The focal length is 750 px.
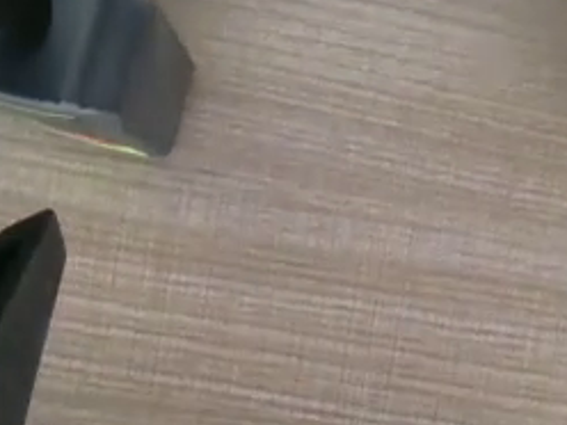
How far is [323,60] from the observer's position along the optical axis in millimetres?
262

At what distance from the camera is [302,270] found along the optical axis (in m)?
0.259

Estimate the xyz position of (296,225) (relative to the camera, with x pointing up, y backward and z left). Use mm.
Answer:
(-5, -260, -4)

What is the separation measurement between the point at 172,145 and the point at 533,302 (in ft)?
0.447

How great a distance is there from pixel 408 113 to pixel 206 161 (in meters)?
0.072

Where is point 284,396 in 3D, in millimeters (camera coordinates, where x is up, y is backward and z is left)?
(-65, -258, 0)

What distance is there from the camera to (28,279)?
106 millimetres

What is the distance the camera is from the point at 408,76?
262 millimetres

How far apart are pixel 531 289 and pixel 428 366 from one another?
45 millimetres

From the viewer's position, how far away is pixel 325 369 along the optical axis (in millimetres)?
258

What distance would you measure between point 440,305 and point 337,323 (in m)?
0.037

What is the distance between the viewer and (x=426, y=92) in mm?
262

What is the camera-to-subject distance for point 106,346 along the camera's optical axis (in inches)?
10.16

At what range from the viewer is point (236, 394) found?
10.15 inches

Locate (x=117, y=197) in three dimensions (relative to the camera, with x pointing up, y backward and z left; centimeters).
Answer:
(0.5, -26.0, 5.7)

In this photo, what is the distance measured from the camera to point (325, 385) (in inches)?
10.15

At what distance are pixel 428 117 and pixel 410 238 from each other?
42 mm
